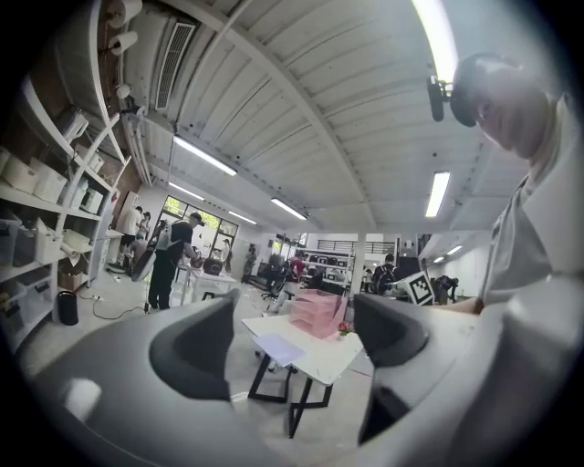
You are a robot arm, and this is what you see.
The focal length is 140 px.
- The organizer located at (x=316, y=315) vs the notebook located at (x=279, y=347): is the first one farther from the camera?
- Yes.
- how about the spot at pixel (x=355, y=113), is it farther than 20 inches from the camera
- Yes.
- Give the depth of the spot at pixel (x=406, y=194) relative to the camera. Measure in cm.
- The depth is 222.7 centimetres.
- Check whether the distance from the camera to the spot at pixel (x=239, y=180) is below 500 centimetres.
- Yes.
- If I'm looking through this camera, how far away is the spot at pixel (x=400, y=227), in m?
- 3.341 metres or so.
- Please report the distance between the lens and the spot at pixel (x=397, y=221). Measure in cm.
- Its depth is about 330.4 centimetres.
